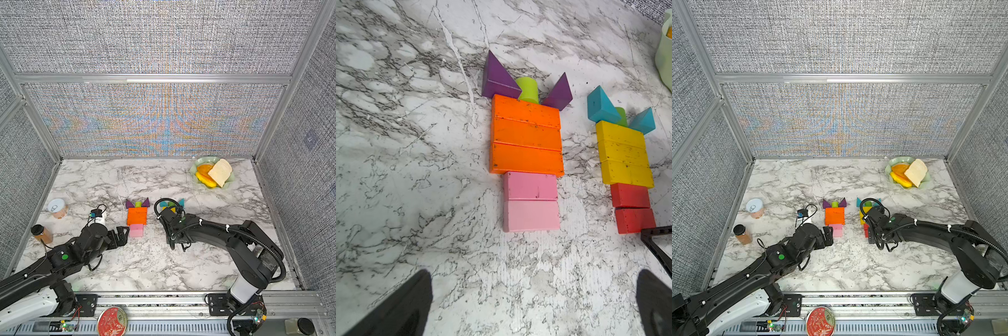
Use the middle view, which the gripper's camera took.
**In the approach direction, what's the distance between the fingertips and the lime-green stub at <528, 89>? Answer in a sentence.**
The fingertips would draw even with the lime-green stub at <528, 89> after a forward move of 20.9 cm.

